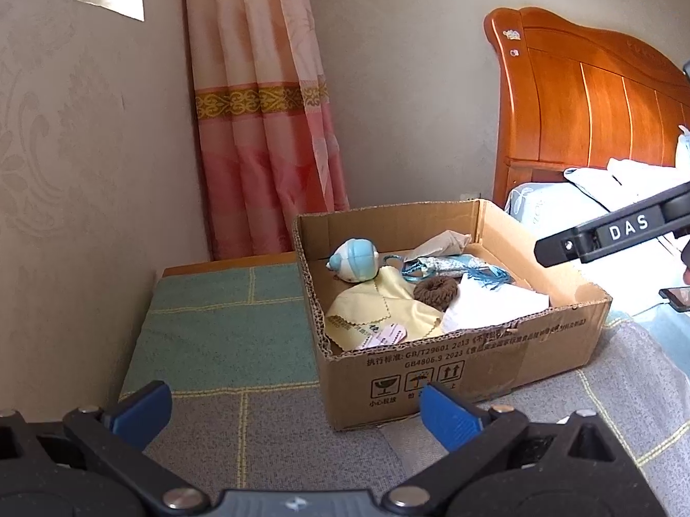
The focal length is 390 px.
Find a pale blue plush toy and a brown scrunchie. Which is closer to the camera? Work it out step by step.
Pale blue plush toy: at (356, 262), depth ~ 38.3 cm
Brown scrunchie: at (436, 290), depth ~ 34.1 cm
Compare the depths: 34.1 < 38.3
Answer: brown scrunchie
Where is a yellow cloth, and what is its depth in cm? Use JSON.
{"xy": [362, 309], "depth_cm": 35.1}
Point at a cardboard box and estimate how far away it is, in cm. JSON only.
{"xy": [370, 386], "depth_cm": 24.4}
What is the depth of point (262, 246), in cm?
87.5
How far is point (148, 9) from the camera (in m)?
0.44
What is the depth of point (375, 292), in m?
0.38
